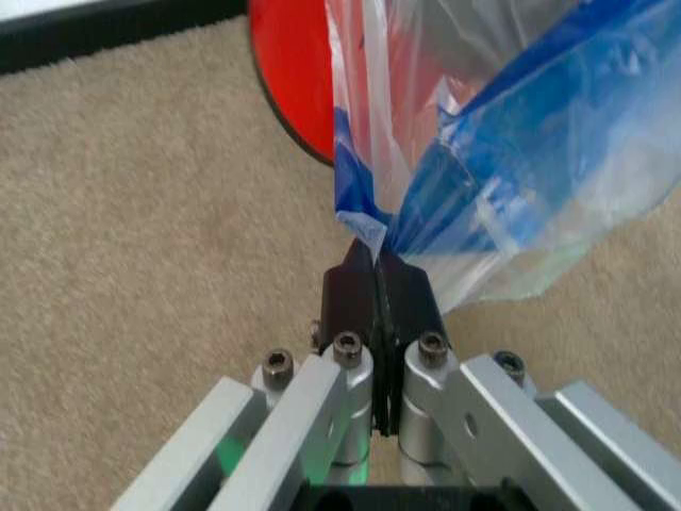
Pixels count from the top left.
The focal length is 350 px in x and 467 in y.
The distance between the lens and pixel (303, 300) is 40.3 cm.
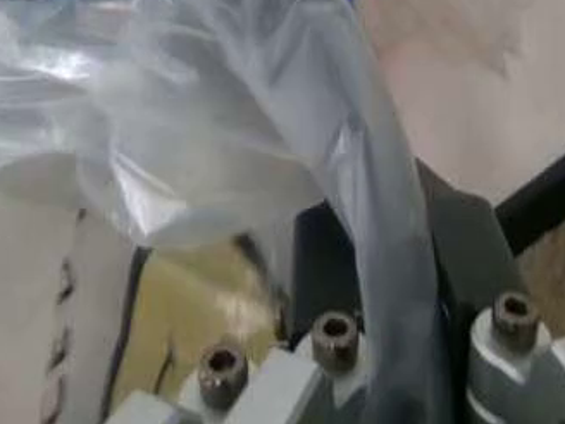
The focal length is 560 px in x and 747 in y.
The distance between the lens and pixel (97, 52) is 15.6 cm.
